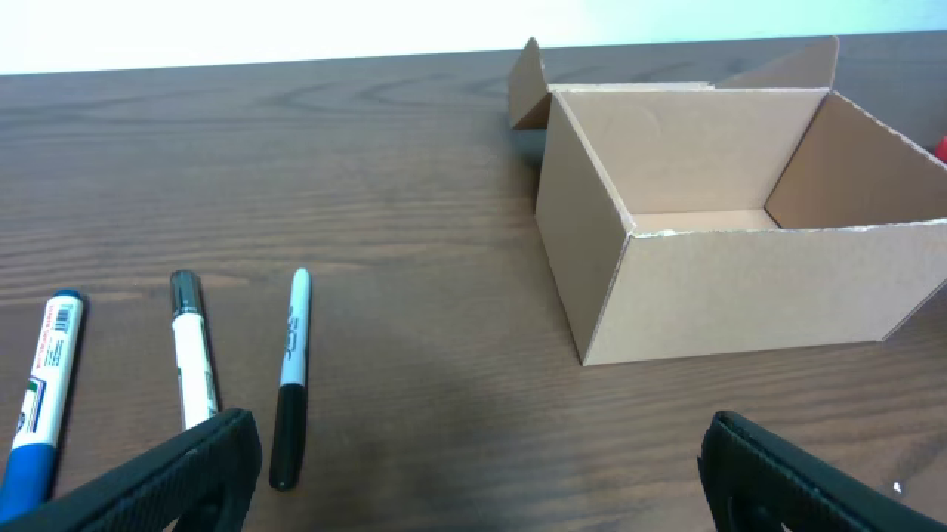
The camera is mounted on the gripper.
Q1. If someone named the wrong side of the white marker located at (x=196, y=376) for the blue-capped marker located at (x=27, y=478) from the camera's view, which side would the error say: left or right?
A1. right

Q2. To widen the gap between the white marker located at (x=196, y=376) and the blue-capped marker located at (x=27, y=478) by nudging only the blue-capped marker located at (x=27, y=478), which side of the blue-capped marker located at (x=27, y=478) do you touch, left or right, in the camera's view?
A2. right

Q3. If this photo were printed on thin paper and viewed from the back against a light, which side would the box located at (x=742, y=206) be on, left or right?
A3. left

